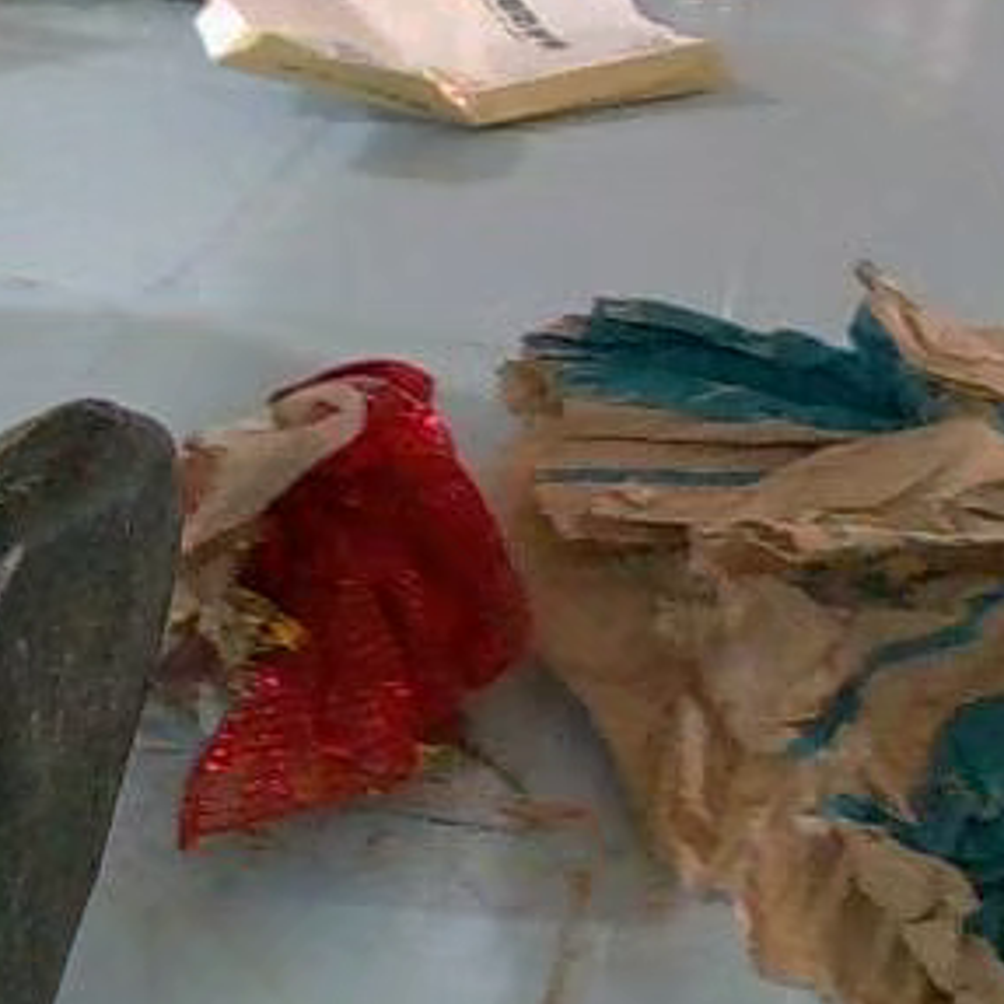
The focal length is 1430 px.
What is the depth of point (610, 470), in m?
0.205
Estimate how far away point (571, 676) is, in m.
0.188
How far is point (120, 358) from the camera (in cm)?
26.4
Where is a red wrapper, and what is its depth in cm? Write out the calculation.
Location: (383, 557)
Opposite edges: (335, 799), (433, 397)
Span in pixels = √((433 − 335)² + (799 − 397)²) = 414 px
True span ≈ 5.1 cm
Distance from the camera = focal length × true span ÷ span in pixels = 1430 × 5.1 ÷ 414 = 17.6 cm
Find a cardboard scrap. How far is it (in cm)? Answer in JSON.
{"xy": [781, 596], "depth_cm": 17.7}
